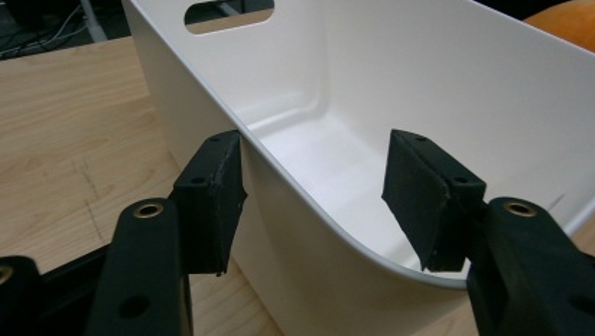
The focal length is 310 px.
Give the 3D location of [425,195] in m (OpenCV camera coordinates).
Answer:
(0.035, 0.008, 0.087)

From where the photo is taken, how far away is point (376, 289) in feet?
0.275

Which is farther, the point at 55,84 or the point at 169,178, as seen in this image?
the point at 55,84

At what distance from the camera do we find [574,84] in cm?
19.5

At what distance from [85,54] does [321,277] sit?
422 mm

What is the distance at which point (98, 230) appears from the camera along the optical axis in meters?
0.228

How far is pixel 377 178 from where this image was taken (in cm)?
27.7

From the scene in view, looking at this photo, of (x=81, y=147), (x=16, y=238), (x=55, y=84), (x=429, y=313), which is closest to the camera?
(x=429, y=313)

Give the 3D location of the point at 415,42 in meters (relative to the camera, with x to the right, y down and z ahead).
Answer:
(0.098, -0.104, 0.259)

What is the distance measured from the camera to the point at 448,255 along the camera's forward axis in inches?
3.25

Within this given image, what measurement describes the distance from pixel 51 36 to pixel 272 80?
1885 mm

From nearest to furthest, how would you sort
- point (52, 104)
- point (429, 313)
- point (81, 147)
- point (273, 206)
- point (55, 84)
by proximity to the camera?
point (429, 313)
point (273, 206)
point (81, 147)
point (52, 104)
point (55, 84)

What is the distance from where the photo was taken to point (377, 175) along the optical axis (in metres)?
0.279

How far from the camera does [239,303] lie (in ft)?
0.678

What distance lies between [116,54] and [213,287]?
329 mm

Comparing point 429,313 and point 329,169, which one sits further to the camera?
point 329,169

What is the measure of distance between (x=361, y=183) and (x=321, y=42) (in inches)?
6.01

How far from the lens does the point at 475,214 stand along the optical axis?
0.257 ft

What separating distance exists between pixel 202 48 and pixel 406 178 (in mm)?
238

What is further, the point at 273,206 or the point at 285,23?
the point at 285,23

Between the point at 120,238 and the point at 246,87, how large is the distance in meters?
0.262

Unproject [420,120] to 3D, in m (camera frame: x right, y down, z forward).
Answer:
(0.107, -0.041, 0.271)

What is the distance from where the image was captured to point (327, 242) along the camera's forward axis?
89 millimetres
